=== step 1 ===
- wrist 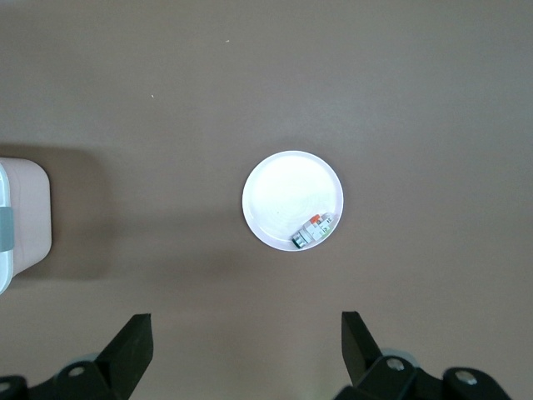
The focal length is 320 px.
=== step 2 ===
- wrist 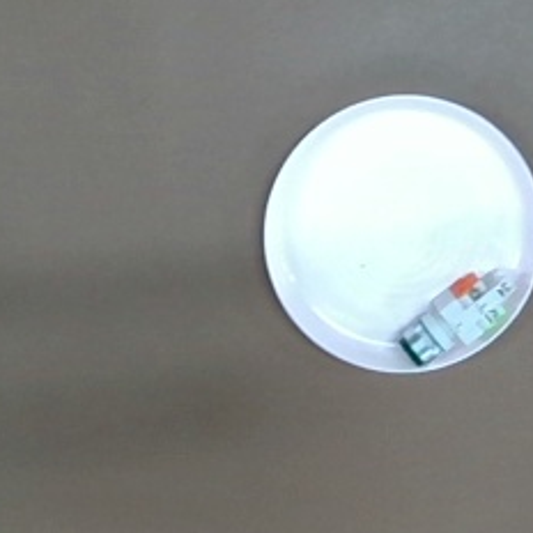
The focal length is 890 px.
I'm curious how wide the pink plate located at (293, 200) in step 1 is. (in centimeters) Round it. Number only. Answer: 19
